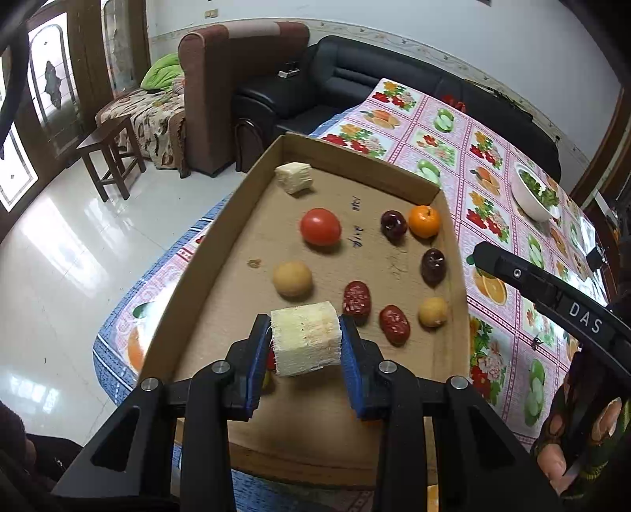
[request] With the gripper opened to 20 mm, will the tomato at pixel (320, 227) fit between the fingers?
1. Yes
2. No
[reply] 2
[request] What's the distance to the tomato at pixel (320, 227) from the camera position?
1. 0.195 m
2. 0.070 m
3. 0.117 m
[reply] 1
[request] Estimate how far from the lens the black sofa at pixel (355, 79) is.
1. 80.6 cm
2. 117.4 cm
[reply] 2
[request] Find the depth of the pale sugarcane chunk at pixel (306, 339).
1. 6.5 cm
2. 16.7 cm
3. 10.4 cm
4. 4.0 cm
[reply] 3
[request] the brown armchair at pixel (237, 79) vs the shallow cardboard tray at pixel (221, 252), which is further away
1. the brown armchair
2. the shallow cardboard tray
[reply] 1
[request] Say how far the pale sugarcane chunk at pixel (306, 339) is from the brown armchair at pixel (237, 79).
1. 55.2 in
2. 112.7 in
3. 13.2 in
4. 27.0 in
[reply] 1
